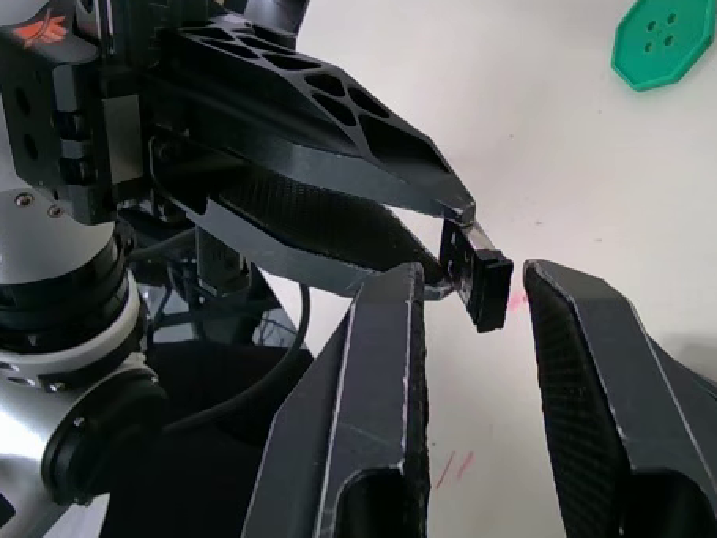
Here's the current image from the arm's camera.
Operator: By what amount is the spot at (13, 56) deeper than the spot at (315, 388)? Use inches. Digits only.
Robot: 2.4
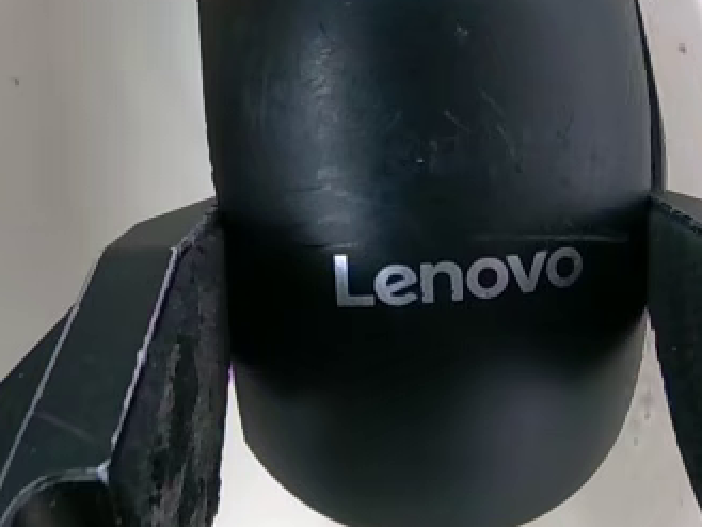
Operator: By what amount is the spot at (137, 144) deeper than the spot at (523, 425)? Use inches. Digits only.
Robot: 1.5
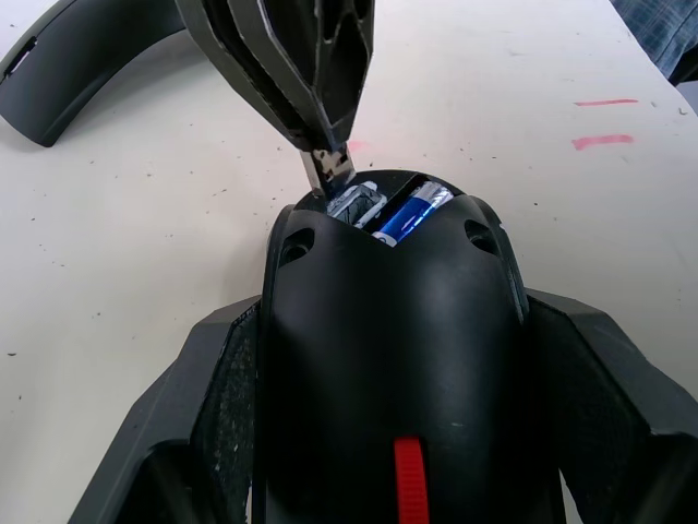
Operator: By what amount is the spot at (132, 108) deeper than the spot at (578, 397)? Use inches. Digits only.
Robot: 3.7
